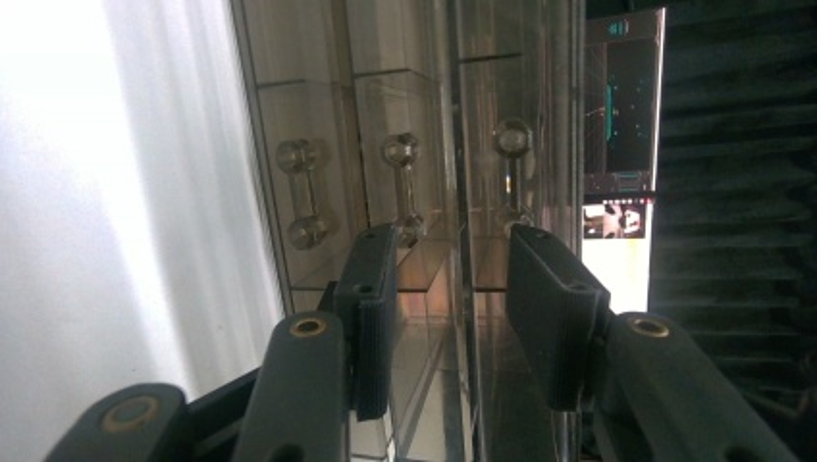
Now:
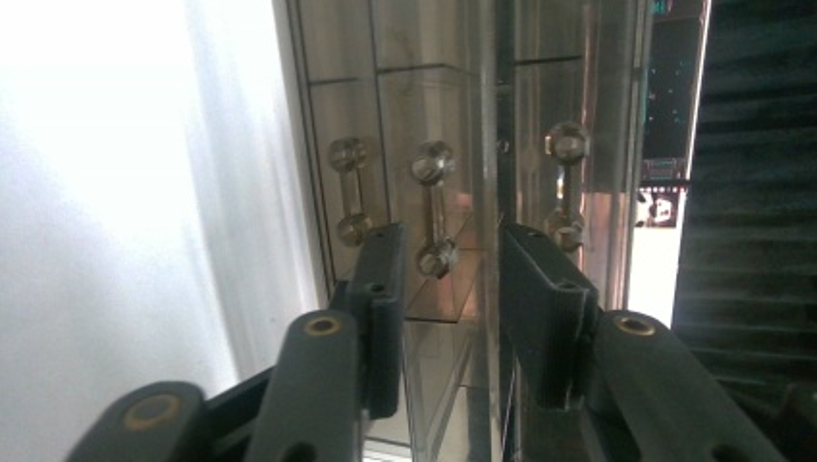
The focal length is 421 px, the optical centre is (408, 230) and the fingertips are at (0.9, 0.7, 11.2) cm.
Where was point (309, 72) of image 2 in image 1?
[256, 75]
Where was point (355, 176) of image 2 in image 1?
[305, 177]
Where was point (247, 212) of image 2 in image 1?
[197, 218]
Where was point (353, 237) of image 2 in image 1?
[304, 240]
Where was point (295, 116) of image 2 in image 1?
[243, 120]
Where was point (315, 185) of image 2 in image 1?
[266, 191]
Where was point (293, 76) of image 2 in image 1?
[241, 79]
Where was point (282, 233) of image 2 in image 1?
[234, 240]
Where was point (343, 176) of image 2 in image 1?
[292, 177]
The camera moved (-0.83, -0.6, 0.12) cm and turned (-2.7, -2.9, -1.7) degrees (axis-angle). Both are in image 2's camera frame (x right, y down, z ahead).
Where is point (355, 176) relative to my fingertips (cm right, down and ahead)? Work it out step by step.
Match in image 1: (305, 177)
Lens distortion: small
Without the rotation = (305, 177) rotated by (2.7, 2.9, 1.7) degrees = (329, 155)
Shift in x = 329 - 355 = -26 px
Pixels from centre = 329 - 408 = -79 px
Depth = (focal length · move right - pixels from centre · move ahead) / shift = (421 · (-0.83) - (-79) · 0.12) / (-26) = (-349.43 - (-9.48)) / (-26) = -339.95 / (-26) = 13.1 cm
Right of the camera = (x - centre x) · depth / focal length = (355 - 408) · 13.1 / 421 = -1.6 cm
Down from the camera = (y - centre y) · depth / focal length = (176 - 230) · 13.1 / 421 = -1.7 cm
From the fingertips = (right, down, depth) - fingertips = (-1.6, -1.7, 13.1) - (0.9, 0.7, 11.2) = (-2.5, -2.4, 1.9) cm
Would the fingertips close on that exact spot? no
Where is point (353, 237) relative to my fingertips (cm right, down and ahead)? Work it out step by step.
Match in image 1: (304, 240)
Lens distortion: small
Without the rotation = (304, 240) rotated by (2.7, 2.9, 1.7) degrees = (326, 217)
Shift in x = 326 - 353 = -27 px
Pixels from centre = 326 - 408 = -82 px
Depth = (focal length · move right - pixels from centre · move ahead) / shift = (421 · (-0.83) - (-82) · 0.12) / (-27) = (-349.43 - (-9.84)) / (-27) = -339.59 / (-27) = 12.6 cm
Right of the camera = (x - centre x) · depth / focal length = (353 - 408) · 12.6 / 421 = -1.6 cm
Down from the camera = (y - centre y) · depth / focal length = (237 - 230) · 12.6 / 421 = 0.2 cm
From the fingertips = (right, down, depth) - fingertips = (-1.6, 0.2, 12.6) - (0.9, 0.7, 11.2) = (-2.5, -0.5, 1.4) cm
Would the fingertips close on that exact spot? maybe
